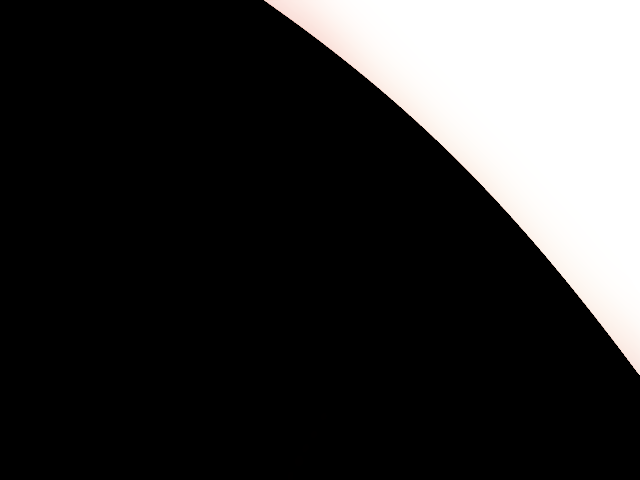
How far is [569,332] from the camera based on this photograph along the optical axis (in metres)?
0.029

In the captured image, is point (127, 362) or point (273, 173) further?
point (273, 173)

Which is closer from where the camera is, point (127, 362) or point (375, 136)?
point (127, 362)

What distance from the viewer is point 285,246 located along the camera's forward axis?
0.076 meters

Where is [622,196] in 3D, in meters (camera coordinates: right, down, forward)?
(0.579, -0.083, 0.566)

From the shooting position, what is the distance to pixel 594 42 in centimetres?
56.8

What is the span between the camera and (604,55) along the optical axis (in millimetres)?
561

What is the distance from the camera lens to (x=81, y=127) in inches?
2.52

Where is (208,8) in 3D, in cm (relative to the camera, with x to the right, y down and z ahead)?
(-3.3, -6.9, 8.8)

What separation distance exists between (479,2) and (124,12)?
88.8 centimetres

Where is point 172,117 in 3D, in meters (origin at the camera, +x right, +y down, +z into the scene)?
(-0.041, -0.034, 0.081)

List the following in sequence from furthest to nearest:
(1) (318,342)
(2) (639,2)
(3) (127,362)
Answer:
(2) (639,2) → (1) (318,342) → (3) (127,362)

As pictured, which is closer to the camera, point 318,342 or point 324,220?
point 318,342

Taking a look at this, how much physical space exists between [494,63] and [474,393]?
87.7cm

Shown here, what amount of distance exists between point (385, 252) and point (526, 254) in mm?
45

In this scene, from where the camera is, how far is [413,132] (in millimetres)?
73

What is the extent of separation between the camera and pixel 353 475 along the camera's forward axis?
0.121 ft

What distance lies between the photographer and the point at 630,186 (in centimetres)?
55.7

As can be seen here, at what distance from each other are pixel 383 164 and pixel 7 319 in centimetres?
7.9

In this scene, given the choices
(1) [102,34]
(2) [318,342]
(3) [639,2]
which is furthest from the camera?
(3) [639,2]

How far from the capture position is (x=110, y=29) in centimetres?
8.9

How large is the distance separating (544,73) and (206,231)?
831 millimetres

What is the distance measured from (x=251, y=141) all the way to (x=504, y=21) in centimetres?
85.6
